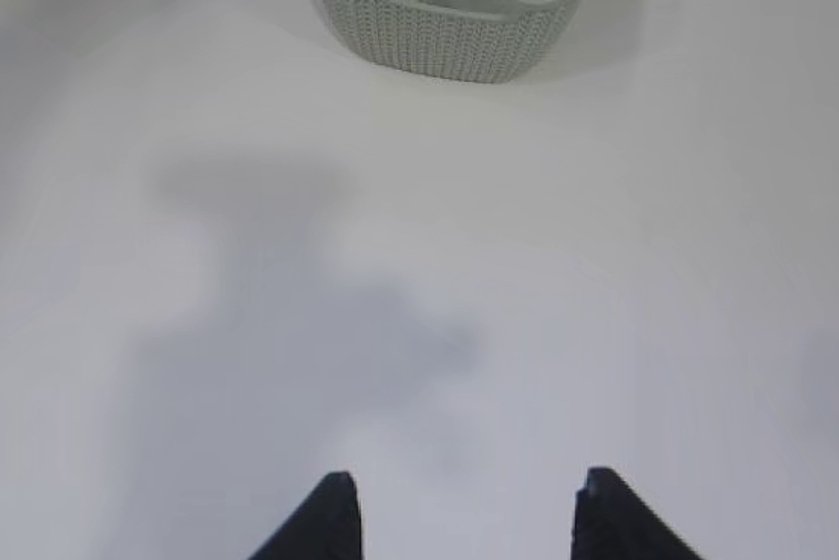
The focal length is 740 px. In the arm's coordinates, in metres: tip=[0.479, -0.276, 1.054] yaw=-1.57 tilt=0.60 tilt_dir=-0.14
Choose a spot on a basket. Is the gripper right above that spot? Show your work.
Basket: pixel (484, 41)
Going straight down, the gripper lands at: (406, 470)
Error right in the picture: about 0.038 m
Error up in the picture: about 0.223 m
Picture right, in the arm's axes = (cos(yaw), sin(yaw)) = (cos(-1.57), sin(-1.57)) = (0.001, -1.000)
Picture up, in the arm's axes = (-sin(yaw), cos(yaw)) = (1.000, 0.001)
Move = error right * picture right + error up * picture up = 0.038 * (0.001, -1.000) + 0.223 * (1.000, 0.001) = (0.223, -0.038) m
New position = tip + move = (0.479, -0.276) + (0.223, -0.038) = (0.702, -0.314) m
Length of the move = sqrt(0.223^2 + (-0.038)^2) = 0.226 m
Lined up (within 0.02 m)? 0.226 >= 0.02, so no
